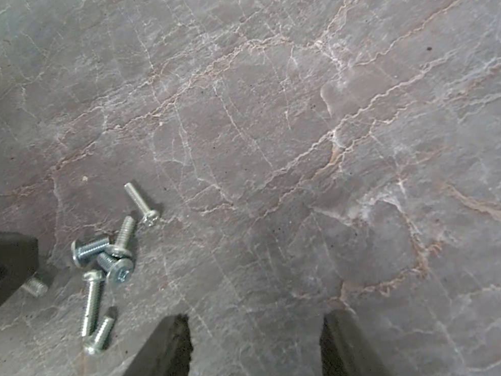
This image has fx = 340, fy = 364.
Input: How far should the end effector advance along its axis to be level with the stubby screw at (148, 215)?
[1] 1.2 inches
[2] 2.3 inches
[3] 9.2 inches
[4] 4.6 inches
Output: [2] 2.3 inches
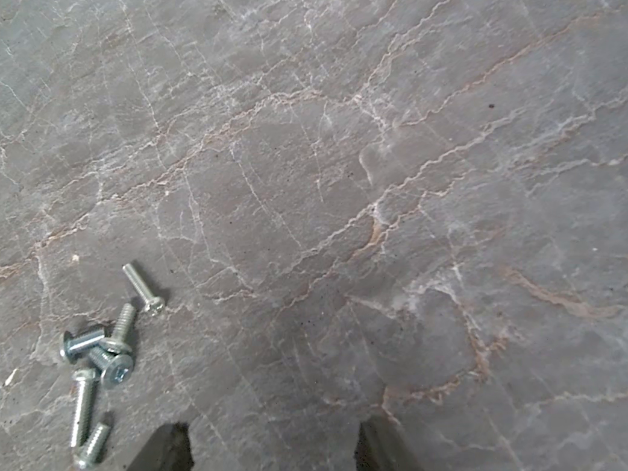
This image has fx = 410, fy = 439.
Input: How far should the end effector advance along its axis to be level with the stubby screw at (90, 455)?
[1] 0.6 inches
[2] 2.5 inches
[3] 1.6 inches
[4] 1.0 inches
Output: [4] 1.0 inches
